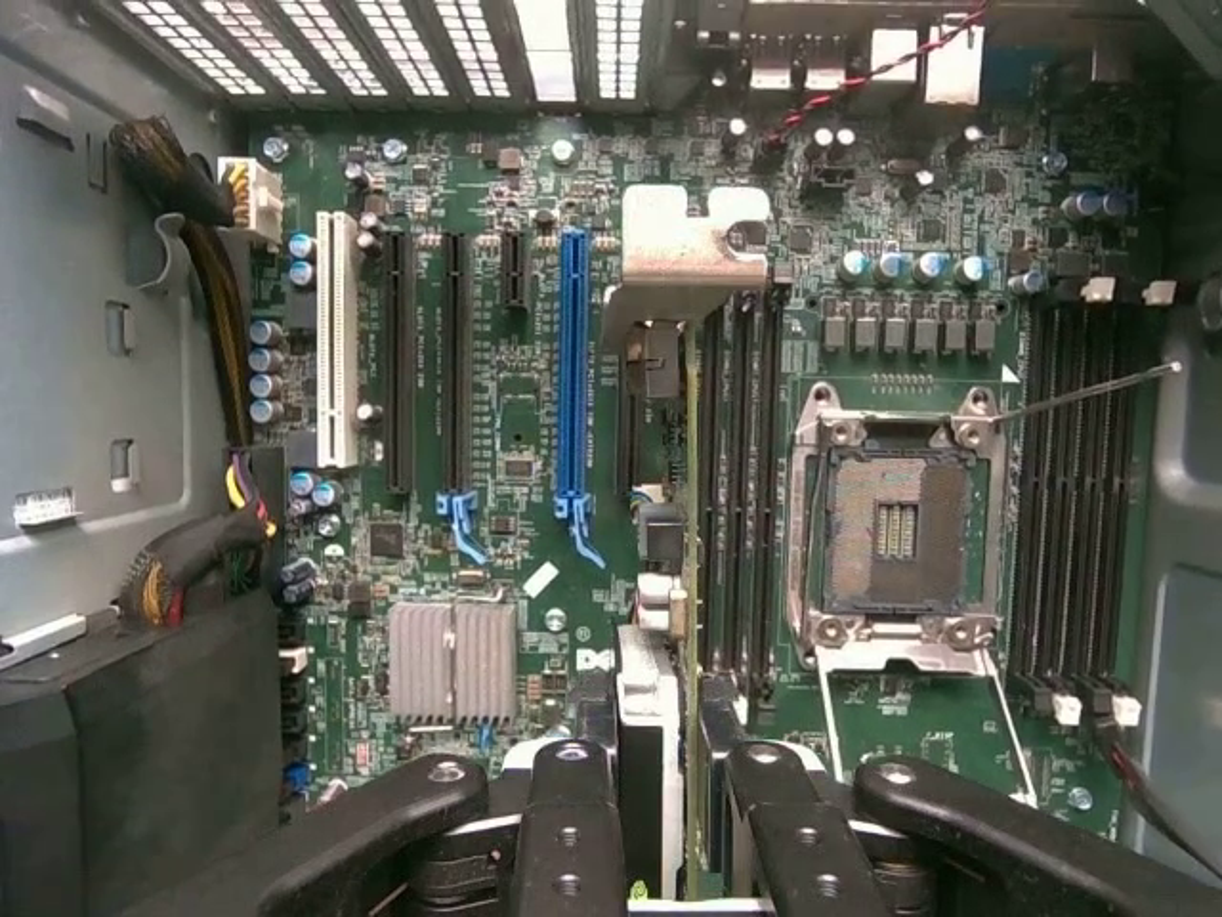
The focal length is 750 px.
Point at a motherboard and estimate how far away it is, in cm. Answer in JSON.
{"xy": [499, 488], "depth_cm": 26.9}
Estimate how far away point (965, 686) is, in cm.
27.4
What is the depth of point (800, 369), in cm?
26.4
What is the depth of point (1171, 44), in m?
0.234
